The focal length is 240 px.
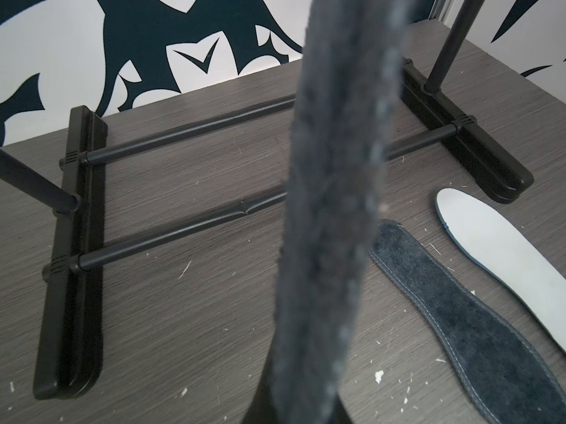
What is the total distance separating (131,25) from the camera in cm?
37.9

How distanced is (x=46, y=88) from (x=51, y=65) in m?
0.039

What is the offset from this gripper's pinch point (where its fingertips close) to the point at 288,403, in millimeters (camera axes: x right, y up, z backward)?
(-2, 2, 36)

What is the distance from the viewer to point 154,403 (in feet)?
0.782

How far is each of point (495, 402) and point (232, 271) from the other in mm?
285

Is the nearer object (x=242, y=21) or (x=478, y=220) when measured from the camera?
(x=478, y=220)

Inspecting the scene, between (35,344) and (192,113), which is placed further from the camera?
(192,113)

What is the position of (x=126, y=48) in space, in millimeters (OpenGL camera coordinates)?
(-261, 256, -397)

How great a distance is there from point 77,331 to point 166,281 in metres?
0.085

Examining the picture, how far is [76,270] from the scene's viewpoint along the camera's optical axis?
26.8 cm

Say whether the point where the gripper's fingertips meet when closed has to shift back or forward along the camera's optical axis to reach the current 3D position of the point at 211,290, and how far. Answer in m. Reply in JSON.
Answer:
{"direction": "forward", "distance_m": 0.187}

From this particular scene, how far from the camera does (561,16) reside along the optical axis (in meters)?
0.401

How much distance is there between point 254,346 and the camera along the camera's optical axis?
0.837 ft

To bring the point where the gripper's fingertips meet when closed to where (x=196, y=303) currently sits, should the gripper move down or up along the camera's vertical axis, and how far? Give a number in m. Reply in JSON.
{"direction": "down", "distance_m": 0.050}

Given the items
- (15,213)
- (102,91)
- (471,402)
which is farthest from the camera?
(102,91)

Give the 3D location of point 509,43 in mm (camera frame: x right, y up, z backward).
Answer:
(492, 342, -483)

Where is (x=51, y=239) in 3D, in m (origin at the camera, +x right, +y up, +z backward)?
(-0.305, -0.034, -0.326)

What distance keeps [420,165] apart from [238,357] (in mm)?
340

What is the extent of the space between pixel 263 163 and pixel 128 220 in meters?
0.203

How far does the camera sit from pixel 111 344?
264 mm

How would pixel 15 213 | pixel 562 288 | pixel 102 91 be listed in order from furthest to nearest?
pixel 102 91 → pixel 15 213 → pixel 562 288

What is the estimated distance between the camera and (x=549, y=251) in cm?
27.9

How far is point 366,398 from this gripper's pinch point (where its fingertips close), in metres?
0.193

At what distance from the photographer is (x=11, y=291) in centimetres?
29.6

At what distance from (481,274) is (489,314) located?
0.147 ft

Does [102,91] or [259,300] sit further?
[102,91]

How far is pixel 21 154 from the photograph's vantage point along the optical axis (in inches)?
15.81
